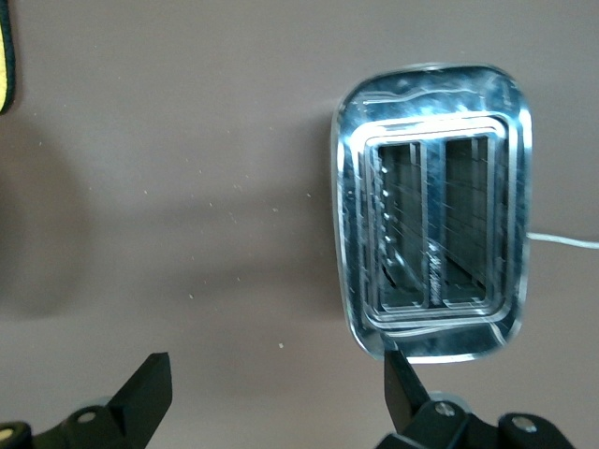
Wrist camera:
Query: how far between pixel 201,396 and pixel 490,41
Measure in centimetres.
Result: 61.5 centimetres
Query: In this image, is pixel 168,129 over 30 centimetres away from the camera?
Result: yes
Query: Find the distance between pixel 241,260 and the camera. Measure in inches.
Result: 19.4 inches
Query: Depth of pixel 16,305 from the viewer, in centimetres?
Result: 52.7 centimetres
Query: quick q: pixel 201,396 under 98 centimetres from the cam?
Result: yes
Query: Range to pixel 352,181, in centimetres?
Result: 28.8 centimetres
